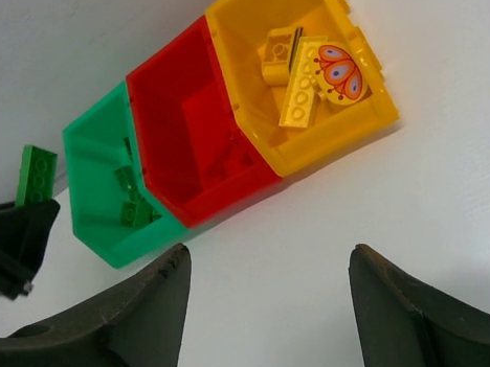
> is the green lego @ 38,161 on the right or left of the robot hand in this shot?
Left.
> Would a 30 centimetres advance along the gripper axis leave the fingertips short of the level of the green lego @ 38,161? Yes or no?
No.
